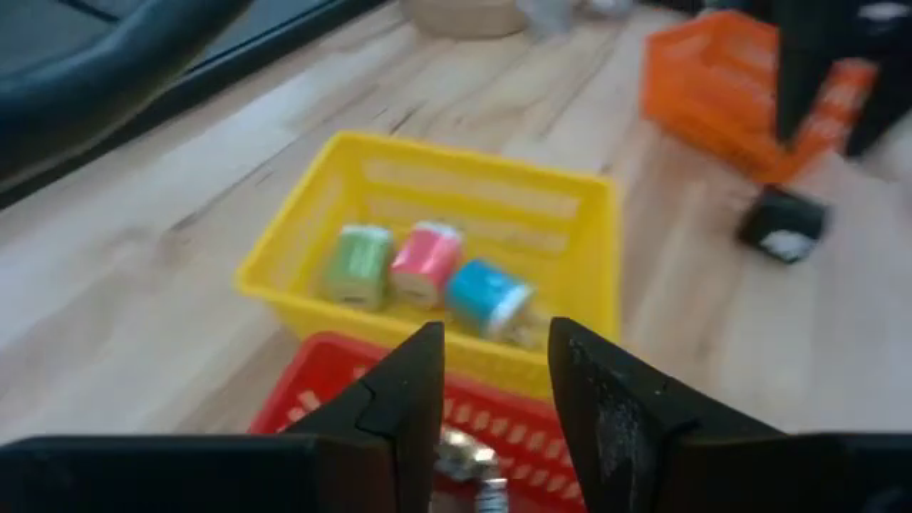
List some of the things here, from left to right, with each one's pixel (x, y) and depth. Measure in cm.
1. green thread spool: [355, 277]; 22.2 cm
2. pink thread spool: [431, 252]; 23.3 cm
3. small metal part: [460, 456]; 16.0 cm
4. blue thread spool: [480, 295]; 22.0 cm
5. red plastic basket: [526, 436]; 16.3 cm
6. yellow plastic basket: [556, 231]; 25.8 cm
7. orange plastic basket: [708, 80]; 31.6 cm
8. small black box: [783, 225]; 26.9 cm

